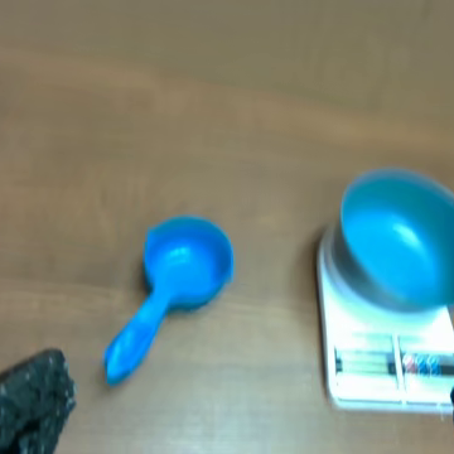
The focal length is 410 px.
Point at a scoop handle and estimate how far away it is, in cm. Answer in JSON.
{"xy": [129, 347], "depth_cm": 33.9}
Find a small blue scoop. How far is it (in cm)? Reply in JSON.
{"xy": [188, 260], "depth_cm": 44.4}
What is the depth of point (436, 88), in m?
0.683
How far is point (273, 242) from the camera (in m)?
0.500
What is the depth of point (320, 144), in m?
0.638
